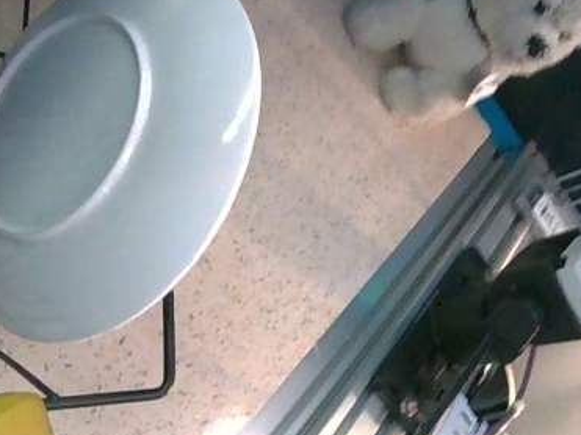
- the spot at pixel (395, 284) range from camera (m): 0.53
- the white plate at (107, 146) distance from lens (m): 0.26
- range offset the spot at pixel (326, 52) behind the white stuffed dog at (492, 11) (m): 0.08
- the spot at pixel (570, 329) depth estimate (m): 0.42
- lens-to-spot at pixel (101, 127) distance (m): 0.27
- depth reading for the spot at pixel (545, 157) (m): 0.73
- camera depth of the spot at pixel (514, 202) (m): 0.67
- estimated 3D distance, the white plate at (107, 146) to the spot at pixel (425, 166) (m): 0.40
